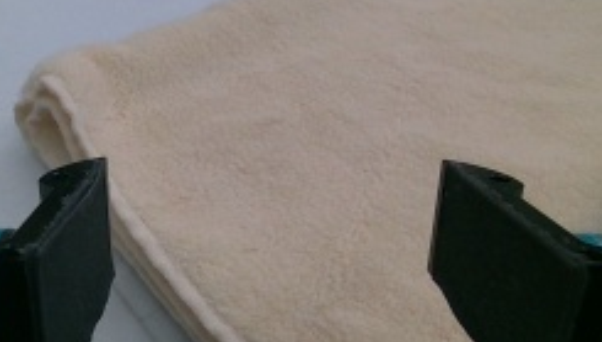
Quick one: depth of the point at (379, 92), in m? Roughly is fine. 0.24 m
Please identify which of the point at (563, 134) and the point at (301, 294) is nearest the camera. the point at (301, 294)
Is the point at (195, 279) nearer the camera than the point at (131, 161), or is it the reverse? the point at (195, 279)
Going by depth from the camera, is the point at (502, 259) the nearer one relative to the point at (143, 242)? yes
